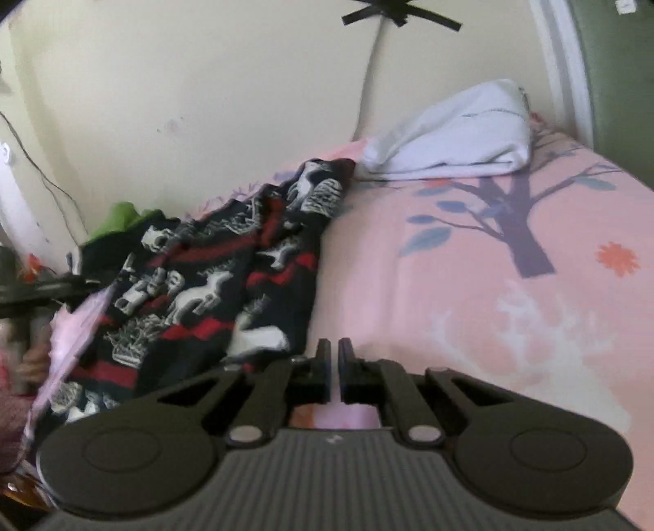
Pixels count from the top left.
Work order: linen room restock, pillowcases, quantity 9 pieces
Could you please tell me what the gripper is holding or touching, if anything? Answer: The gripper does not appear to be holding anything.
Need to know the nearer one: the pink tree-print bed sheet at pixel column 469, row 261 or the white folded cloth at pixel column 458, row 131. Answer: pink tree-print bed sheet
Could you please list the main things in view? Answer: Patterned dark garment, folded white cloth, pink bedsheet, black gripper, wall, cable
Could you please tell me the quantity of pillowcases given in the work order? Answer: 9 pieces
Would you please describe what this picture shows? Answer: A black robot gripper faces a bed with a pink printed sheet, on which lie a dark patterned garment and a folded white cloth, with a pale wall behind.
